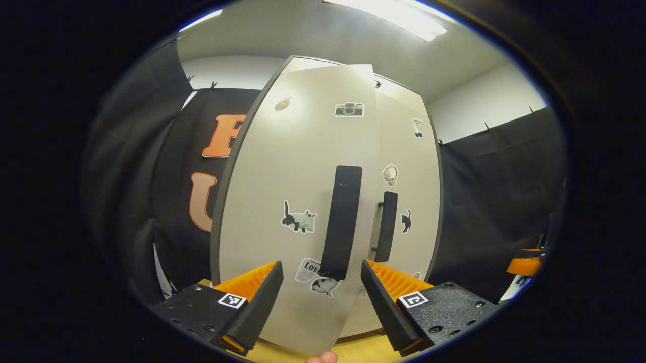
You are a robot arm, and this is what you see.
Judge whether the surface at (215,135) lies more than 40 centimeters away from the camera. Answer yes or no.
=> yes
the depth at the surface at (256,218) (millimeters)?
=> 209 millimeters
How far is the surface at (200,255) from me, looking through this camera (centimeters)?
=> 54.3 centimeters
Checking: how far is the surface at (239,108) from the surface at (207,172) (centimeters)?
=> 44.3 centimeters
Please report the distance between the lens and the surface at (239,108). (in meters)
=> 0.728 meters
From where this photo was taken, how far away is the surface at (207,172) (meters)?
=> 0.624 meters
